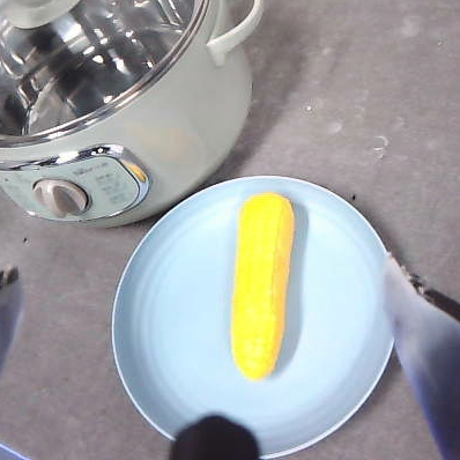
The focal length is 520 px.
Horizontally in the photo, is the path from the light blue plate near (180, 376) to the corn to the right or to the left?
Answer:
right
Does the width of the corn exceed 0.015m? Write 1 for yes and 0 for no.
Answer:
1
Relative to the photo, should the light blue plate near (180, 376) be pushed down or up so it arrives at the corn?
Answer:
up
